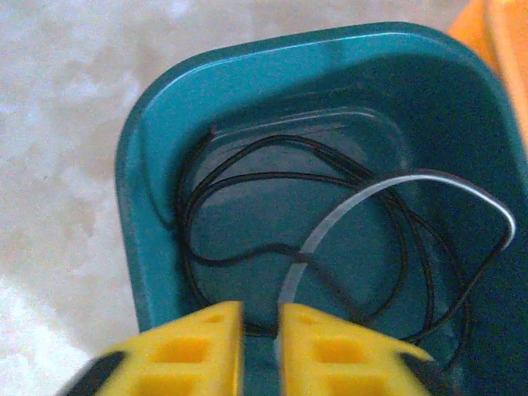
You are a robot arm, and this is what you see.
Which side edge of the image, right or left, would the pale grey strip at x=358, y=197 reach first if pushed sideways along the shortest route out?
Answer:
right
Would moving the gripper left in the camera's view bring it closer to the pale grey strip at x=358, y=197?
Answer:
no
